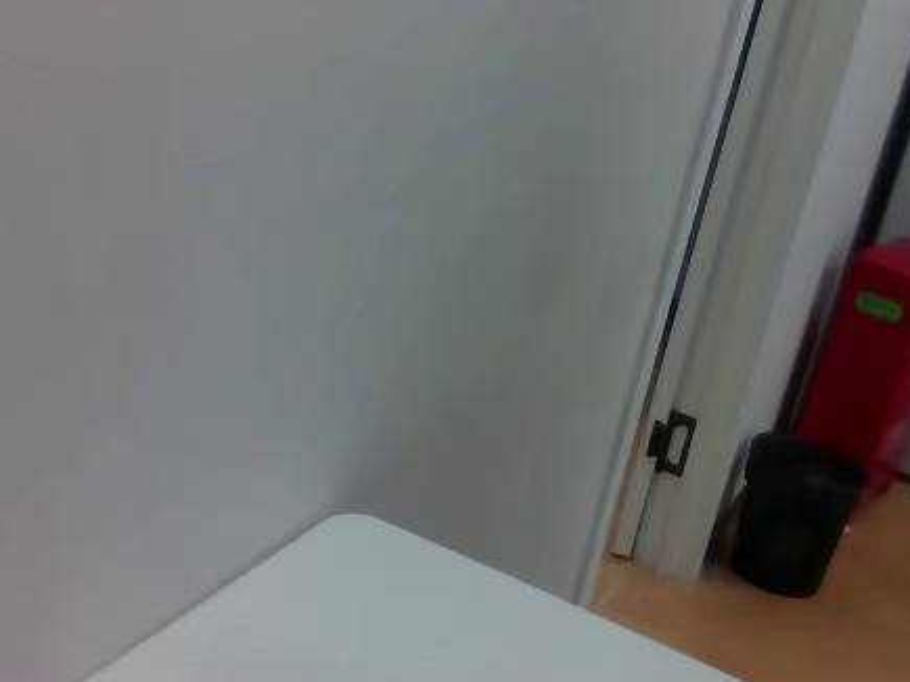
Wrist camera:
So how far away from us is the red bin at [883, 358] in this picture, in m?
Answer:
The depth is 2.670 m.
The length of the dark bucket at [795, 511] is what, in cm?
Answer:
I'd put the dark bucket at [795, 511] at 29.3 cm.
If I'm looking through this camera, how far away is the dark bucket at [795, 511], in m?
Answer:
Looks like 2.354 m.
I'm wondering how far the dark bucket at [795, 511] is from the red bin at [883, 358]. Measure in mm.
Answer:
~499 mm
